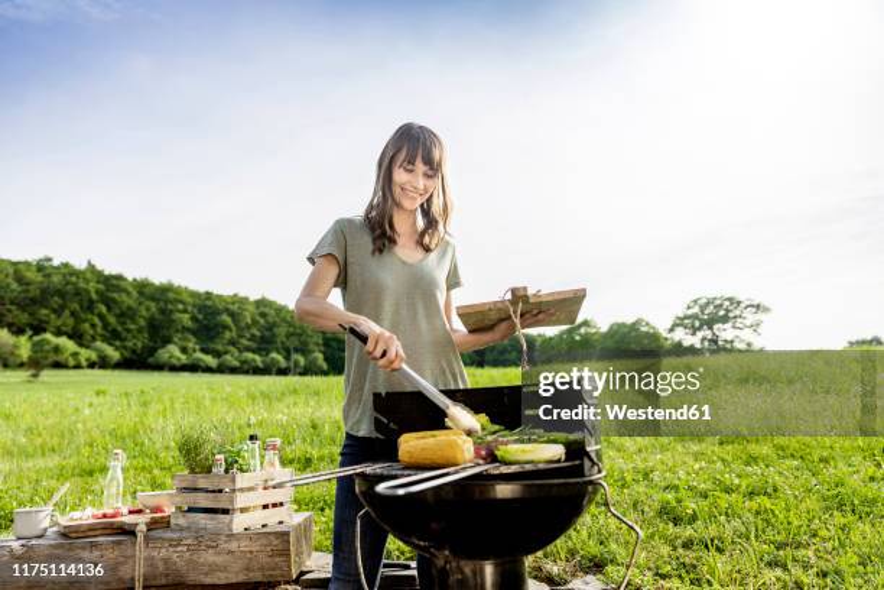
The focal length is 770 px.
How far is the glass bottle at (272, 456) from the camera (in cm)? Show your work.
Opposite edges: (272, 438), (272, 470)
Actual size ≈ 16.8 cm
Apparent size = 470 - 438 = 32 px
Distance = focal length × actual size / apparent size = 770 × 16.8 / 32 = 404.2 cm
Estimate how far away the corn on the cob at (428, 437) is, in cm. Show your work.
Opposite edges: (397, 439), (465, 434)
Actual size ≈ 18.6 cm
Apparent size = √((465 - 397)² + (439 - 434)²) = 68 px
Distance = focal length × actual size / apparent size = 770 × 18.6 / 68 = 210.6 cm
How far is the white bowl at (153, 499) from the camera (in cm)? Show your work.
Opposite edges: (136, 499), (173, 499)
Actual size ≈ 20.4 cm
Apparent size = 173 - 136 = 37 px
Distance = focal length × actual size / apparent size = 770 × 20.4 / 37 = 424.5 cm
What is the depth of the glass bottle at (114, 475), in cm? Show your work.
Opposite edges: (115, 449), (112, 509)
Actual size ≈ 34.2 cm
Apparent size = √((115 - 112)² + (509 - 449)²) = 60 px
Distance = focal length × actual size / apparent size = 770 × 34.2 / 60 = 438.9 cm
